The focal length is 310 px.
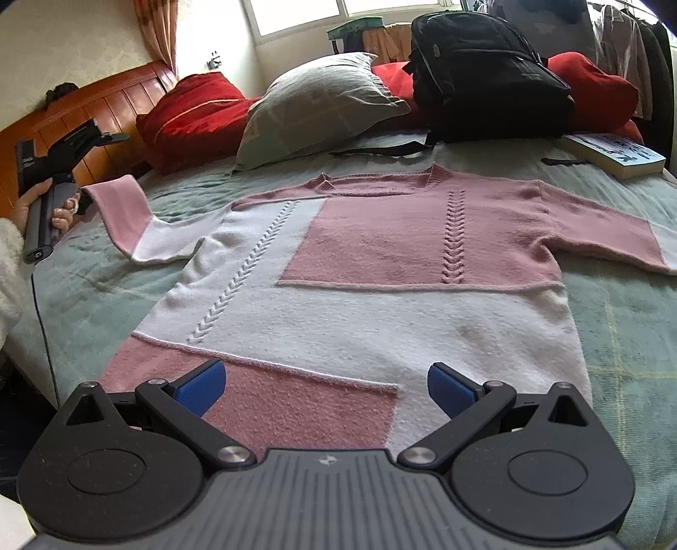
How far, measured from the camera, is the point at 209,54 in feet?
5.276

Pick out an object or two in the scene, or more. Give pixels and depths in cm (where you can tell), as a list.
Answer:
- backpack [482, 72]: 43.8 cm
- sweater [381, 305]: 27.1 cm
- bed [622, 322]

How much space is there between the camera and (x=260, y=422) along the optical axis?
0.212 m

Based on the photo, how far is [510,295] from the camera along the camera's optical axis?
0.236 metres

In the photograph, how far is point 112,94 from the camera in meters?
0.997

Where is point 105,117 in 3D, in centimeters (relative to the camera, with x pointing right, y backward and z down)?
(-100.6, -98.8, -78.2)

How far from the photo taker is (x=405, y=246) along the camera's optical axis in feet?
1.047

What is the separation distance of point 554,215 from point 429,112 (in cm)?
38.6

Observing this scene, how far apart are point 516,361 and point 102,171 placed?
1.490 meters

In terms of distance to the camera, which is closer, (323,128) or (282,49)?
(323,128)

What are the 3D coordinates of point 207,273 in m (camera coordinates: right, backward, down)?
(-0.154, -0.382, -0.022)

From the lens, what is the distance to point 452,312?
243 mm

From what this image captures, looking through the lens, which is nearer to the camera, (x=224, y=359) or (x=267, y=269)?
(x=224, y=359)

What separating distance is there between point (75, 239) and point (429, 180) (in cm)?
101.1

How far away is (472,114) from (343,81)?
346 millimetres

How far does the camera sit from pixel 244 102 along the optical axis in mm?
1045

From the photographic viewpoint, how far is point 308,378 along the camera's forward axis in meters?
0.229

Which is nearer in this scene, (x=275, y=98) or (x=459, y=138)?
(x=459, y=138)
